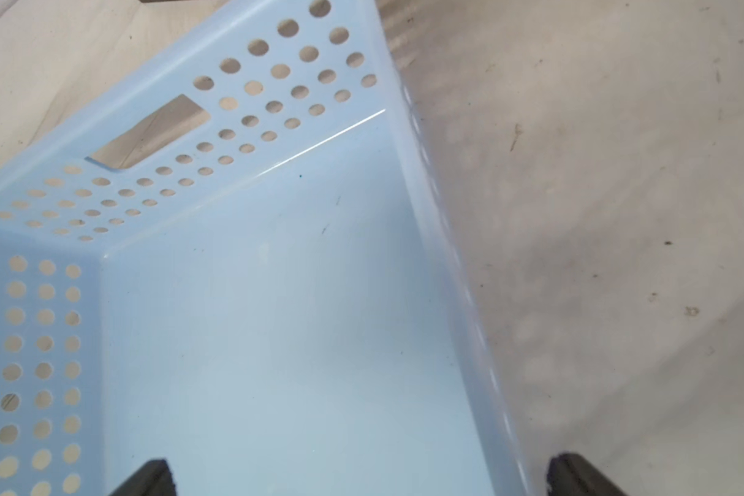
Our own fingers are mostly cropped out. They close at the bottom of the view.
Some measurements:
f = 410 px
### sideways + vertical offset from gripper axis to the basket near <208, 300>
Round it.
Left by 9 cm and down by 5 cm

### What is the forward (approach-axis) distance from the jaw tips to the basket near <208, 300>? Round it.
14 cm

